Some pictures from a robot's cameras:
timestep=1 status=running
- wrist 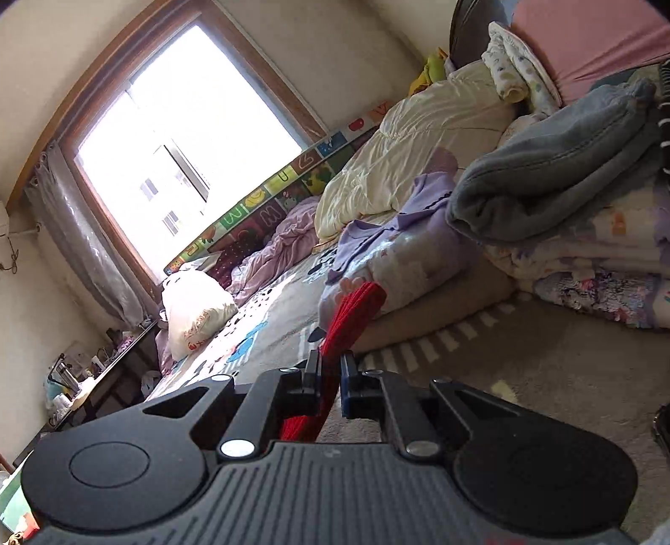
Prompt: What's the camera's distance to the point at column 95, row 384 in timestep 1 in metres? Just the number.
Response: 1.23

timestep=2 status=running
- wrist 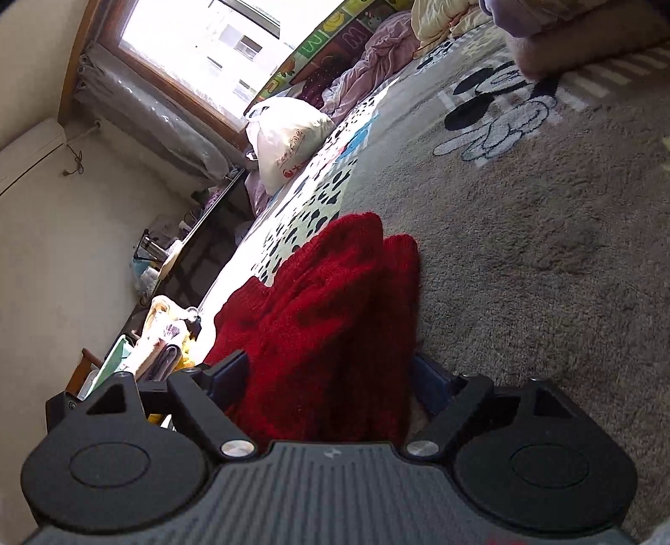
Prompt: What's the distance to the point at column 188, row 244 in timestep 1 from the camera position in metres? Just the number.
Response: 1.78

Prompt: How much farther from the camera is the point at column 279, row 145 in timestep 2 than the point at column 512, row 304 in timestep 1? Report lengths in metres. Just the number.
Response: 0.84

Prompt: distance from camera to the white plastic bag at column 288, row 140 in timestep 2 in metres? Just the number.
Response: 1.08

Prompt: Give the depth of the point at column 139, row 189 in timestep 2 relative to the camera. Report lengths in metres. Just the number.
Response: 2.05

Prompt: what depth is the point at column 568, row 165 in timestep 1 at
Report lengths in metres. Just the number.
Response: 0.18

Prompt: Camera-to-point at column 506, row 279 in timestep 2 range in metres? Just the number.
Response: 0.14

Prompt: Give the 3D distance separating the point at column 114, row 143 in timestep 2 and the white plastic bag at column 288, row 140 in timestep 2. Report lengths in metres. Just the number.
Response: 1.90

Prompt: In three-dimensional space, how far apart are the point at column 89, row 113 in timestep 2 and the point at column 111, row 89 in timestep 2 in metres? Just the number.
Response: 0.61

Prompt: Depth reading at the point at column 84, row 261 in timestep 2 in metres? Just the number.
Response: 1.57

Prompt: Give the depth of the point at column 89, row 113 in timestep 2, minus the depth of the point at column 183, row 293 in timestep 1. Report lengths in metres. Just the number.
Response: 0.50

